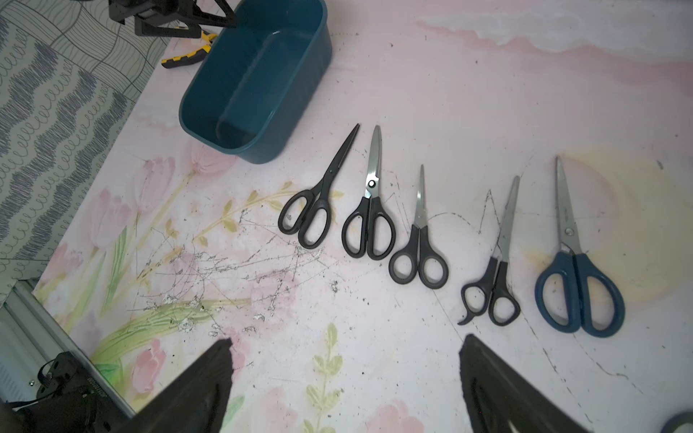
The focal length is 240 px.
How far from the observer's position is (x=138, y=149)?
45.8 centimetres

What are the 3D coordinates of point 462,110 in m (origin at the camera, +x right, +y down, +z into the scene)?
(0.154, -0.124, 0.313)

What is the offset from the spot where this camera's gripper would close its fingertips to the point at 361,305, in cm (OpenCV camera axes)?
(2.1, 5.1, 19.3)

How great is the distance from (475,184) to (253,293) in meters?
0.310

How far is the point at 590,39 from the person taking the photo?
294 millimetres

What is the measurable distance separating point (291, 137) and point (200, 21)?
170 mm

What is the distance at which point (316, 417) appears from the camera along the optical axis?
27.2 cm

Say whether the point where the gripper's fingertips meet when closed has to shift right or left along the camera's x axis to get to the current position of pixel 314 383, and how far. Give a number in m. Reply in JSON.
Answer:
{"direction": "left", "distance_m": 0.033}

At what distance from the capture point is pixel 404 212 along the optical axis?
0.987 feet

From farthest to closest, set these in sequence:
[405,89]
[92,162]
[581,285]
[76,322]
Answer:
[92,162] → [76,322] → [405,89] → [581,285]

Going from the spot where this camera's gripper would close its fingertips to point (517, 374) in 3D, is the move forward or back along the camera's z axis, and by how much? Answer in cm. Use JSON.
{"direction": "back", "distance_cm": 1.8}

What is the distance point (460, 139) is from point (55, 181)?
699 millimetres

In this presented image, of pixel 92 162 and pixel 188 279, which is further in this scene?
pixel 92 162

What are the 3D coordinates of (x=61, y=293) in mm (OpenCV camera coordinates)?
(-487, 130, 418)

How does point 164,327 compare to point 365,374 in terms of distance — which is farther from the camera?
point 164,327

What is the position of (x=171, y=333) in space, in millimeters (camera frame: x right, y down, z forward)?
(-243, 160, 344)

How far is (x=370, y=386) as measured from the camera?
265 mm

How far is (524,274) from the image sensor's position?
0.253 m

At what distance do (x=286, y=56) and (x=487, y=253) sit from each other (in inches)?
16.40

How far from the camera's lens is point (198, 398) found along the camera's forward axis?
0.255 feet

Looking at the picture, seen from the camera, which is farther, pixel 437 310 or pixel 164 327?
pixel 164 327

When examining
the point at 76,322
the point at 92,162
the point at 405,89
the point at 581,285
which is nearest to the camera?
the point at 581,285

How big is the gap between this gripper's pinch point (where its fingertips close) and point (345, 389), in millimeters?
220

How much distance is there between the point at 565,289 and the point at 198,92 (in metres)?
0.527

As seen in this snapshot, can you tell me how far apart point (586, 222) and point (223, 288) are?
1.432 feet

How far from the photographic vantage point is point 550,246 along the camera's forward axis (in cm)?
25.2

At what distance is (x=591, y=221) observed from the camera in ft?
0.815
